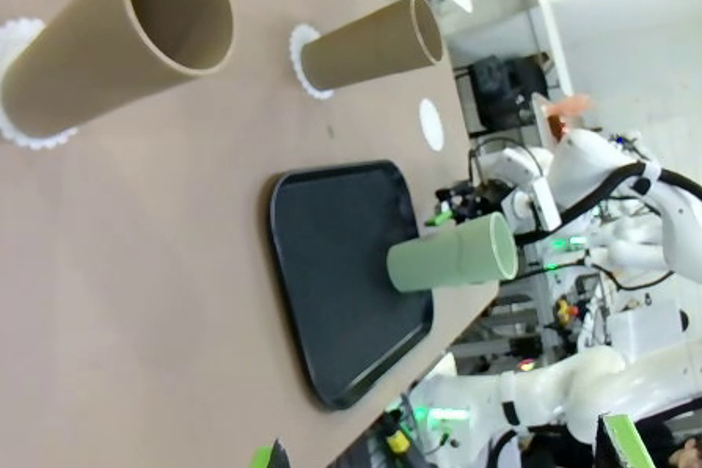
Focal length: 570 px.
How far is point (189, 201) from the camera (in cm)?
46.2
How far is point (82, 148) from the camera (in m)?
0.366
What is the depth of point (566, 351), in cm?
263.8
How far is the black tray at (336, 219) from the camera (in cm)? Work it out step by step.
Physical span: about 26.0 cm
Edge pixels: (331, 168), (374, 382)
Span in pixels = sqrt((374 - 331)^2 + (382 - 168)^2) = 218 px
Distance = focal length * physical span / span in pixels = 570 * 26.0 / 218 = 68.0 cm
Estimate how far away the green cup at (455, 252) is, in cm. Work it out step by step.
Physical span: about 17.6 cm
Edge pixels: (386, 262), (514, 244)
Span in pixels = sqrt((514 - 386)^2 + (262 - 244)^2) = 129 px
Distance = focal length * physical span / span in pixels = 570 * 17.6 / 129 = 77.8 cm
